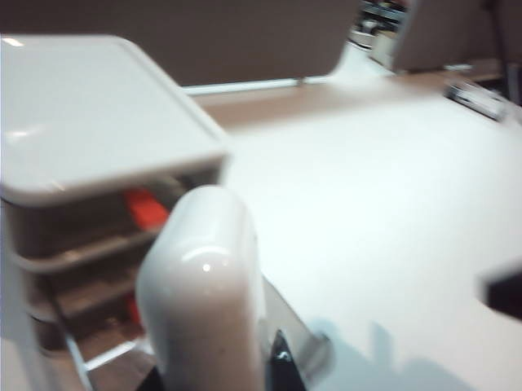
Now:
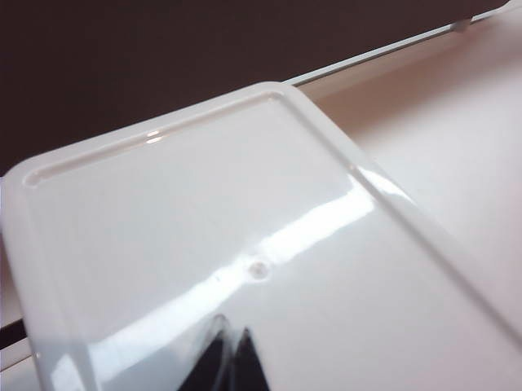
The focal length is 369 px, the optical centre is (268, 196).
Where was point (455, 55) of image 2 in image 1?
[286, 100]
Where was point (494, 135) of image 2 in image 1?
[300, 144]
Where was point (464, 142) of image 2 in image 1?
[279, 145]
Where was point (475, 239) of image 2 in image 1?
[271, 193]
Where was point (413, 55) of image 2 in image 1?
[257, 95]
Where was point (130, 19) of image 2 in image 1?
[35, 14]
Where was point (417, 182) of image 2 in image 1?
[240, 161]
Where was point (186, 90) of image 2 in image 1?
hidden
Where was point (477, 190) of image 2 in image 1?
[280, 169]
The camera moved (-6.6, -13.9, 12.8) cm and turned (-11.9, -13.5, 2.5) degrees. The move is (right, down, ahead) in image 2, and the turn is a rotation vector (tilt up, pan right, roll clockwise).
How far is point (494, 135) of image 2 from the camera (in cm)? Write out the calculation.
In image 1: (300, 144)
Lens distortion: small
Without the rotation = (300, 144) rotated by (11.9, 13.5, -2.5) degrees = (391, 53)
Disparity in x = 391 - 494 = -103 px
Pixels from centre = 391 - 268 = 123 px
Depth = (focal length * move right - pixels from centre * move ahead) / disparity = (369 * (-6.6) - 123 * 12.8) / (-103) = (-2435.4 - 1574.4) / (-103) = -4009.8 / (-103) = 38.9 cm
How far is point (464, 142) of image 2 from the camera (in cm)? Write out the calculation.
In image 1: (279, 145)
Lens distortion: small
Without the rotation = (279, 145) rotated by (11.9, 13.5, -2.5) degrees = (367, 57)
Disparity in x = 367 - 464 = -97 px
Pixels from centre = 367 - 268 = 99 px
Depth = (focal length * move right - pixels from centre * move ahead) / disparity = (369 * (-6.6) - 99 * 12.8) / (-97) = (-2435.4 - 1267.2) / (-97) = -3702.6 / (-97) = 38.2 cm
